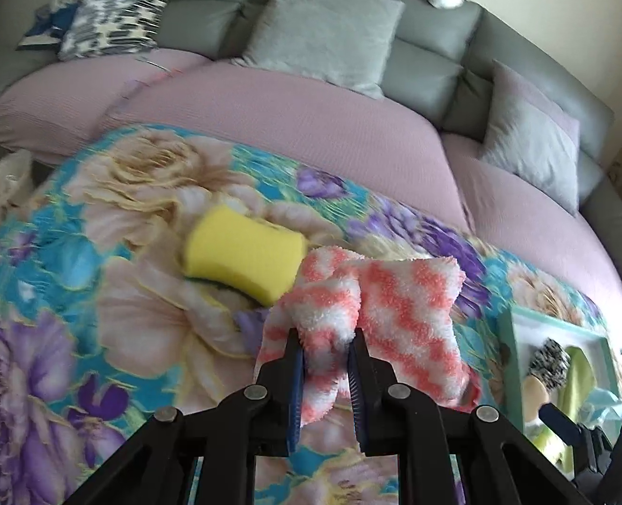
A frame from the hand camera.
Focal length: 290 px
Operator: How far off is the fluffy pink-and-white striped cloth at column 371, row 311 from whoever took this picture?
Robot: approximately 0.118 metres
Operator: What's the camera depth reading for point column 353, row 19?
Robot: approximately 0.617 metres
Operator: How much distance separates the camera from point column 117, row 298?
Robot: approximately 0.207 metres
